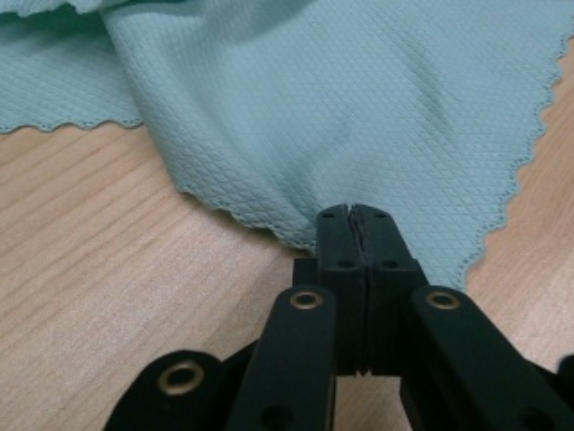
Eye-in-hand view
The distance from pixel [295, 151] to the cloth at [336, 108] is 23 millimetres.
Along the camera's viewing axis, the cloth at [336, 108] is 136 millimetres out.
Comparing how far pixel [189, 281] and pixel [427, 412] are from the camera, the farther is pixel [189, 281].
